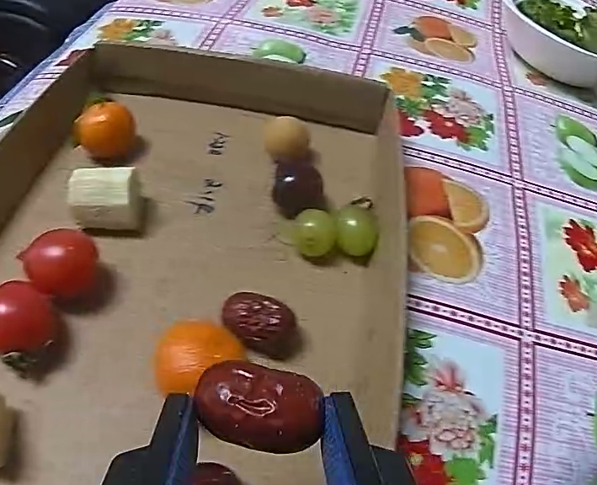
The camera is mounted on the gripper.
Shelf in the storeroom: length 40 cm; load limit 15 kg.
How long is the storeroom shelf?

The storeroom shelf is 40 cm long.

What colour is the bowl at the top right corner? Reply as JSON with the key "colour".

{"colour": "white"}

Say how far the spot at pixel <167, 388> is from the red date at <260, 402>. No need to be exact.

~3 in

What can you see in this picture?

My gripper is holding a wrinkled dark red fruit over an open cardboard box with various small fruits in it, on a table with a colourful fruit-and-flower patterned cloth.

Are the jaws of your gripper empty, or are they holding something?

Holding something

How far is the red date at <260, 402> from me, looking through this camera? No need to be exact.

~4 in

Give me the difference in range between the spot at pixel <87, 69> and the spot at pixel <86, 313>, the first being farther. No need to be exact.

~4 in

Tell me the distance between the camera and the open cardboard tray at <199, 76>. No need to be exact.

~13 in

